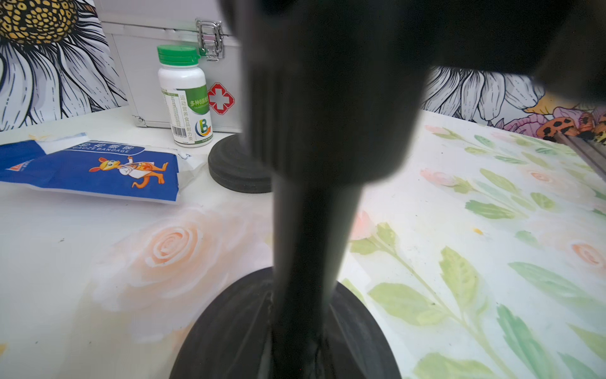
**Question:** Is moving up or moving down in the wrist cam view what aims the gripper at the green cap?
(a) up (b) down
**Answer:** a

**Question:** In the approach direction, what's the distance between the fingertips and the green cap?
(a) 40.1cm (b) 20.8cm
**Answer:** b

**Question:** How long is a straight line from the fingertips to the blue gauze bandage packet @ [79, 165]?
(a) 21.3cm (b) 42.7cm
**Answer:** a

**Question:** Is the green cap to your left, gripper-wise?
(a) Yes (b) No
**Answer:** a

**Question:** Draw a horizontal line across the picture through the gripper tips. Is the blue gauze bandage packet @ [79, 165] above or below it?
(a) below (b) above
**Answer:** b

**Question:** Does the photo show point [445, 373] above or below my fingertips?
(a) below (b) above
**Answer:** a

